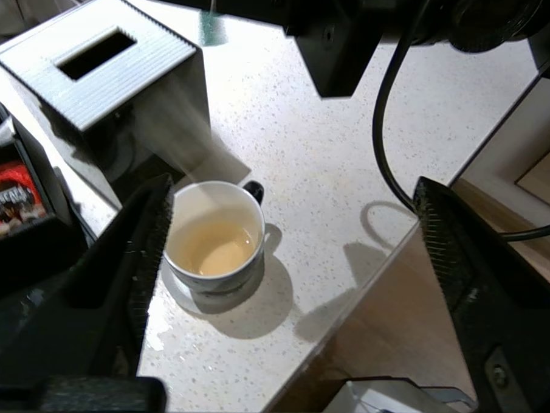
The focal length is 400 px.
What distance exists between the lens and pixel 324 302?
1.323 feet

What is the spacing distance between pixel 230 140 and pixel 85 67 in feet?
0.625

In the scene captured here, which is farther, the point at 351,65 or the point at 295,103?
the point at 295,103

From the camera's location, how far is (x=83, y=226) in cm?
41.5

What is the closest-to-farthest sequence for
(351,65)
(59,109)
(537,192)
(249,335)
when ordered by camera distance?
(351,65) < (59,109) < (249,335) < (537,192)

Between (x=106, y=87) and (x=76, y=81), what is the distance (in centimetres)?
2.8

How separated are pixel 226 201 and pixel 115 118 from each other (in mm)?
118

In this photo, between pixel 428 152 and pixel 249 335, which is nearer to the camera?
pixel 249 335

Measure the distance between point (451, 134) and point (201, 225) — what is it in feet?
1.171

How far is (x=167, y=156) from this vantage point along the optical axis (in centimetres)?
41.0

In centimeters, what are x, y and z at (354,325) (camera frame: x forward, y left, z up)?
(106.7, -21.4, -32.0)

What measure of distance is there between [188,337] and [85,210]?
182 mm

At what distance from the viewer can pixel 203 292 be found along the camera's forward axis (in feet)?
1.180

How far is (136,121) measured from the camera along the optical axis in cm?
34.5

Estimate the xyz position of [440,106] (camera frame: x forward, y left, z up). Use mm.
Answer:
(547, -228, 138)

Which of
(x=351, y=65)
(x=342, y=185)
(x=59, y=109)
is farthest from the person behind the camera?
(x=342, y=185)

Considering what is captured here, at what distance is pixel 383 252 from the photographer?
432mm

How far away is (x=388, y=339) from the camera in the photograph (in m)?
1.058

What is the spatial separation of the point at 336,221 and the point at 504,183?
93.3cm

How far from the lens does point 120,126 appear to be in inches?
13.09

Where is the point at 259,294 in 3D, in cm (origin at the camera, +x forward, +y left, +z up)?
(40.4, 1.5, -8.9)

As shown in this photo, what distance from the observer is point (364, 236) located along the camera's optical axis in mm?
441

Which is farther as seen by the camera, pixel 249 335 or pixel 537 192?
pixel 537 192
